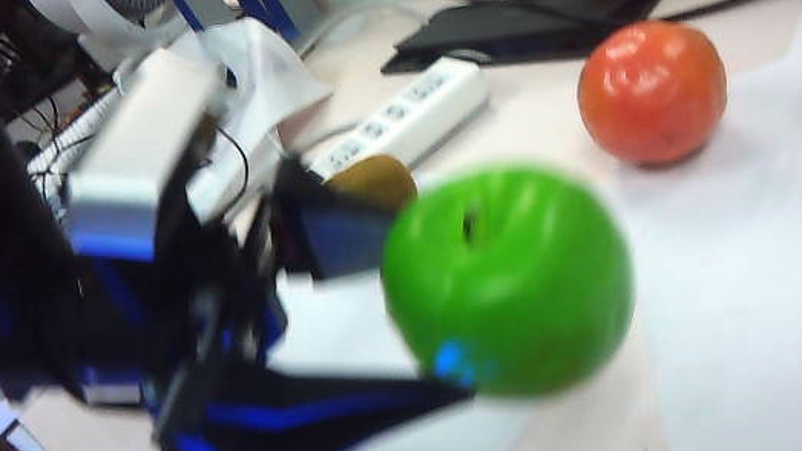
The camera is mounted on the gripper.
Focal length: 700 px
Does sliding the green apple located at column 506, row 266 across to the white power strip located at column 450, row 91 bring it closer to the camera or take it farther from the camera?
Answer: farther
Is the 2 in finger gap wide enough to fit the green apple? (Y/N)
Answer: N
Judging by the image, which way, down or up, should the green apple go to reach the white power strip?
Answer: up
